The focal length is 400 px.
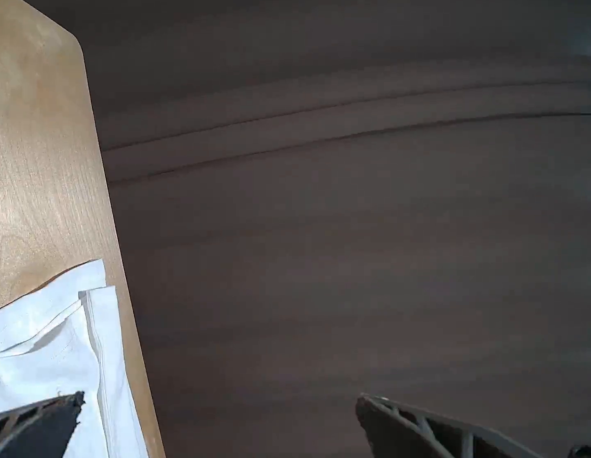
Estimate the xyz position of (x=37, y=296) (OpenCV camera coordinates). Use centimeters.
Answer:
(-20.1, 4.8, 27.9)

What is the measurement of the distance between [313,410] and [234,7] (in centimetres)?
100.3

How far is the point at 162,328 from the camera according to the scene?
98.4cm

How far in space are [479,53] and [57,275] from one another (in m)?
1.017

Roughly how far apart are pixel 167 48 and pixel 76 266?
0.764 meters

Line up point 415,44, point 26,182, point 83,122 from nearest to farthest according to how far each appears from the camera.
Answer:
point 26,182 → point 83,122 → point 415,44

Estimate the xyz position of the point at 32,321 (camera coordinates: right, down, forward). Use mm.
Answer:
(-198, 66, 265)

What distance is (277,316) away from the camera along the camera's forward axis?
98.3cm

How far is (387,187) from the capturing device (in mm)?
978

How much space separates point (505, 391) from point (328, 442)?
48.0 centimetres

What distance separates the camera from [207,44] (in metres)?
0.944

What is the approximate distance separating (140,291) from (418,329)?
707 mm

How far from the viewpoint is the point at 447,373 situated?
99.8 centimetres

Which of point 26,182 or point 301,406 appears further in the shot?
point 301,406

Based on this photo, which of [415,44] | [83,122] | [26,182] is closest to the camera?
[26,182]

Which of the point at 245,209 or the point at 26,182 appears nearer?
the point at 26,182

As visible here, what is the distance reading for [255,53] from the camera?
0.949m

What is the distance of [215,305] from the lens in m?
0.981

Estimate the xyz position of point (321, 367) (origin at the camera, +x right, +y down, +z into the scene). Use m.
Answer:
(0.075, 0.345, 0.989)

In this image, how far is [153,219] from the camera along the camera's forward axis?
96.8cm

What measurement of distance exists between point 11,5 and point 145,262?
73.7 centimetres

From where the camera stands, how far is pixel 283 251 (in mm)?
977

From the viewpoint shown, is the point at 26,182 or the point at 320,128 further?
the point at 320,128
